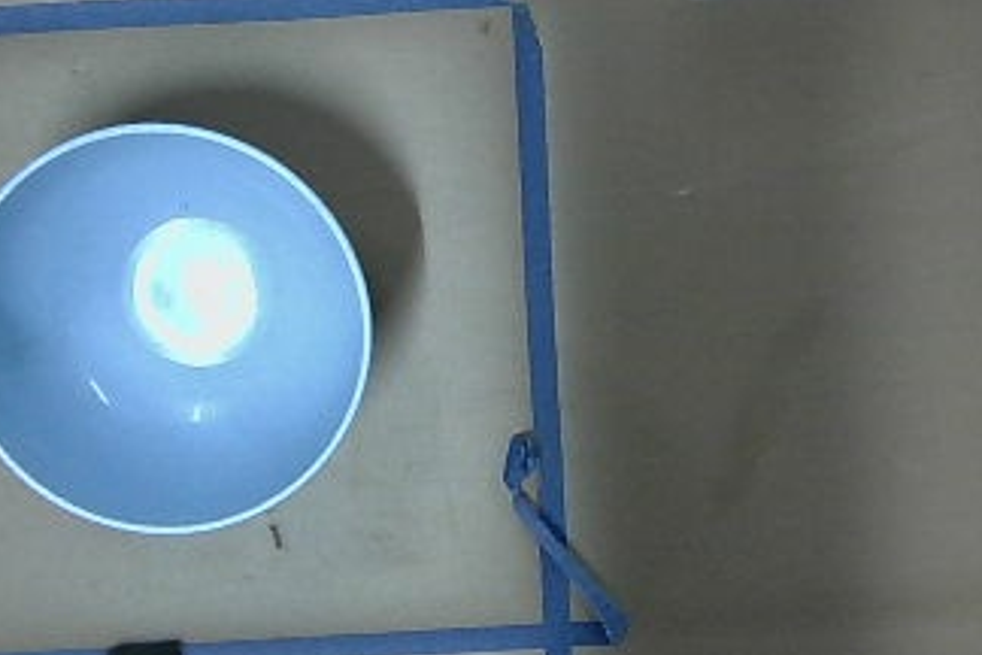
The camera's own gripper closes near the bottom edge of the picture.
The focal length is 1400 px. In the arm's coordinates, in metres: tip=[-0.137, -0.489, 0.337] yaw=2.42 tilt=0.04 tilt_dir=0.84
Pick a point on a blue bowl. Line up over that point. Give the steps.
Blue bowl: at (162, 325)
Spot straight below the gripper: (552, 172)
Error right in the image ≈ -0.141 m
Error up in the image ≈ -0.053 m
Image right, in the arm's axes = (cos(yaw), sin(yaw)) = (cos(2.42), sin(2.42)) = (-0.751, 0.661)
Image up, in the arm's axes = (-sin(yaw), cos(yaw)) = (-0.661, -0.751)
Move = error right × image right + error up × image up = -0.141 × (-0.751, 0.661) + (-0.053) × (-0.661, -0.751) = (0.141, -0.053) m
Goal = tip + move = (-0.137, -0.489) + (0.141, -0.053) = (0.004, -0.542) m
Length of the move = √(0.141² + (-0.053)²) = 0.151 m
Lined up before the move (within 0.02 m)? 0.151 ≥ 0.02, so no
